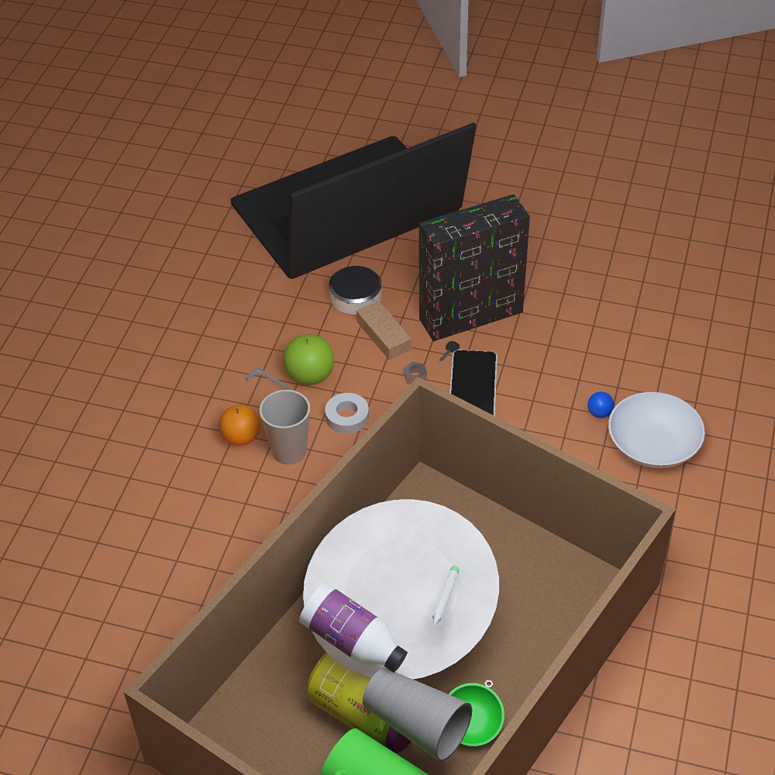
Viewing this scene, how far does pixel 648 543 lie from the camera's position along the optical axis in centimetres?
183.8

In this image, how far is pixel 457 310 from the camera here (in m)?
2.277

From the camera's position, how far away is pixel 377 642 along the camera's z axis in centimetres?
175.3

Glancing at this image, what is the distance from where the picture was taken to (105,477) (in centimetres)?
214.0

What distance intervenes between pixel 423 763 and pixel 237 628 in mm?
288

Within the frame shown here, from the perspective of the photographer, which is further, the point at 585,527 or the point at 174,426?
the point at 174,426

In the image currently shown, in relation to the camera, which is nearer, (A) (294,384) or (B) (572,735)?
(B) (572,735)

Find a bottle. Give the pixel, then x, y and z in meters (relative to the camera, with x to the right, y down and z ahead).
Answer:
[351, 628], at (-0.043, 0.288, 1.756)

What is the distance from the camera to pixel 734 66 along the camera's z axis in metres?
2.765

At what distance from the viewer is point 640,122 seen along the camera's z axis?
2.658 metres

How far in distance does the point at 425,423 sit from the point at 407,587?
0.279 m

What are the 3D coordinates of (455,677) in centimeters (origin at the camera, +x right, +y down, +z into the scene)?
(8.8, 37.6, 190.6)

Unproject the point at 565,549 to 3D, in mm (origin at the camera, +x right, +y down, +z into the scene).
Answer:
(246, 225, 2036)

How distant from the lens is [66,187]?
2567mm

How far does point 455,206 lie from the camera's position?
98.03 inches

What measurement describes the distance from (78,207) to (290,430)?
708 millimetres

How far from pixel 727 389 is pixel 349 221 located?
0.649 m

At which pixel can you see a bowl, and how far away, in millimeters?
(656,429), 2175 millimeters

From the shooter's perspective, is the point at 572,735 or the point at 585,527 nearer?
the point at 572,735
